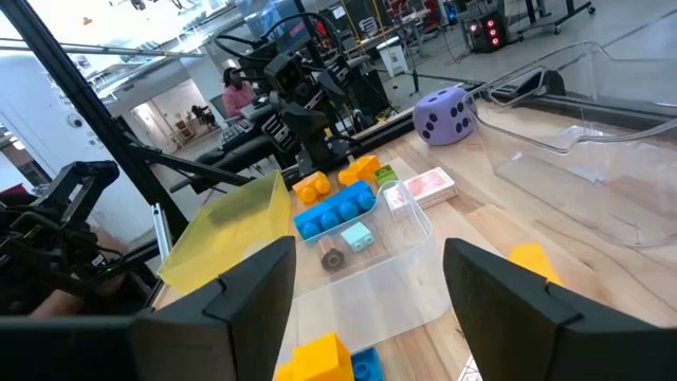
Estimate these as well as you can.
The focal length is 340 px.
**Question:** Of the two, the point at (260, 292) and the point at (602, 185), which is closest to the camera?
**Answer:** the point at (260, 292)

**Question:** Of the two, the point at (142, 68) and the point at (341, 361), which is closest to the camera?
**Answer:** the point at (341, 361)

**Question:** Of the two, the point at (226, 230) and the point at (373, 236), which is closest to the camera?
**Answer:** the point at (373, 236)

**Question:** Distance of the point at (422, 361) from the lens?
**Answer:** approx. 27.1 centimetres

